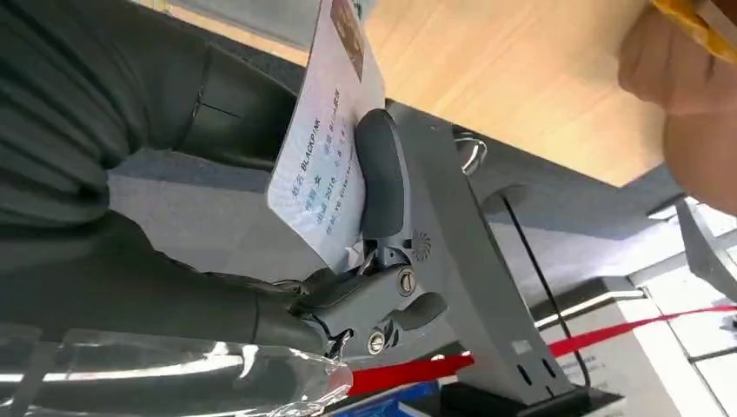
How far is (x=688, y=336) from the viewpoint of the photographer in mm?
4243

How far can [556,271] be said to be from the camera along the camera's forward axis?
3680mm

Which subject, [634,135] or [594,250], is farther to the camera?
[594,250]

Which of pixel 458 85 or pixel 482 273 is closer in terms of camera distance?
pixel 458 85

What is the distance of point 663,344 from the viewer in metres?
4.146

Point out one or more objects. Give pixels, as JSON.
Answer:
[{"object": "white printed card", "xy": [326, 165]}]

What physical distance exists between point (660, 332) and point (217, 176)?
5.054 meters

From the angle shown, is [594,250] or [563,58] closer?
[563,58]

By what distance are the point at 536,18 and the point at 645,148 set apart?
276 millimetres

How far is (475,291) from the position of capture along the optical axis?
0.963 m

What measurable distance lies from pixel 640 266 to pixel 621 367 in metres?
1.277

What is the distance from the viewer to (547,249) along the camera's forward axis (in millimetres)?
3051

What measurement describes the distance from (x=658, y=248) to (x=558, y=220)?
2.372m

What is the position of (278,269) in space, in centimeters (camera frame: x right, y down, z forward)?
(-51.4, 33.2, 213.2)

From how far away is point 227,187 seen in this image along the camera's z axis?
1.392 metres

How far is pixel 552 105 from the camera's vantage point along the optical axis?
1.058ft

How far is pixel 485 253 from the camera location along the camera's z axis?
1.078m

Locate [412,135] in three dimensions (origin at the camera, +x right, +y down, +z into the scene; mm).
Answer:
(132, -234, 1157)
